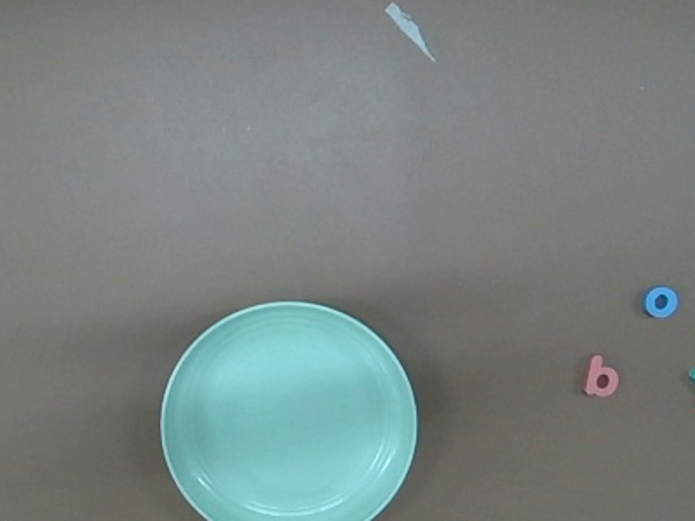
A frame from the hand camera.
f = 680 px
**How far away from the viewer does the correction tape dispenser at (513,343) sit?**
not found

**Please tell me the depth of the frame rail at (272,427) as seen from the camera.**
no frame rail in this image

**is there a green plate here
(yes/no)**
yes

